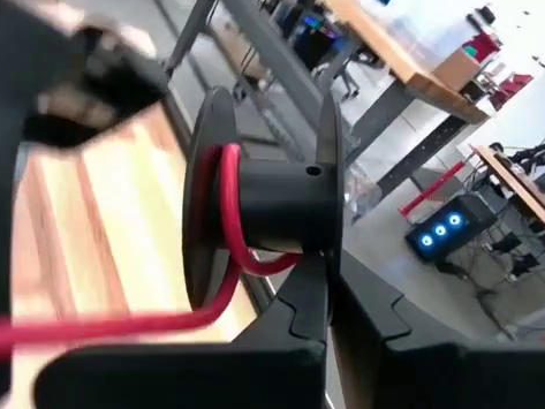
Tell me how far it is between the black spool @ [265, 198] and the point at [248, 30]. 165.6 cm.
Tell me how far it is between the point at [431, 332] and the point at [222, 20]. 212.4 cm.
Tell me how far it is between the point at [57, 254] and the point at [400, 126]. 461.5 cm.
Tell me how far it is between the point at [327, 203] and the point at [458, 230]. 254.9 cm.
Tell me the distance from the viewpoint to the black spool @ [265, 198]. 11.6 cm.
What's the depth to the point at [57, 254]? 35.0 cm.
